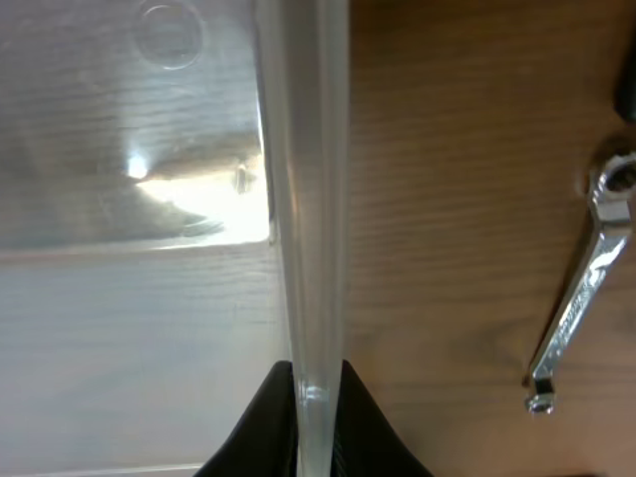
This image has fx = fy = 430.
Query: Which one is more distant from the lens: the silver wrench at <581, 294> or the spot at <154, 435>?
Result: the spot at <154, 435>
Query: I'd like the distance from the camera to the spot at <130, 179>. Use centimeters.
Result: 15.3cm
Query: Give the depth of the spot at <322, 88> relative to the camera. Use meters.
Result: 0.144m
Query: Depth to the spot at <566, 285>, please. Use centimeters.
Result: 20.3cm
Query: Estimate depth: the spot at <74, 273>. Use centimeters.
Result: 17.9cm
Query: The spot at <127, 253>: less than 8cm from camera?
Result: no
